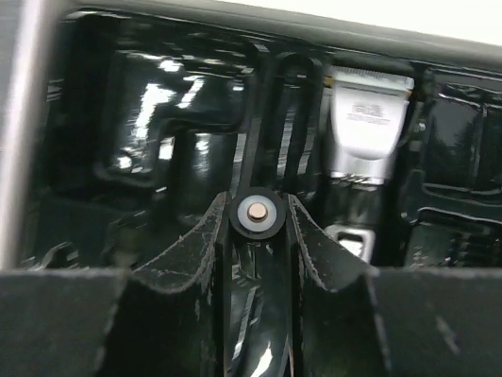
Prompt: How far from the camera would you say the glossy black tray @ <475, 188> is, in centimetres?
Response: ~18.4 centimetres

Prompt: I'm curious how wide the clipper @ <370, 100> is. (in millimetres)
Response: ~34 millimetres

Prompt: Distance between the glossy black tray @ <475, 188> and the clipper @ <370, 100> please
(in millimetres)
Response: ~68 millimetres

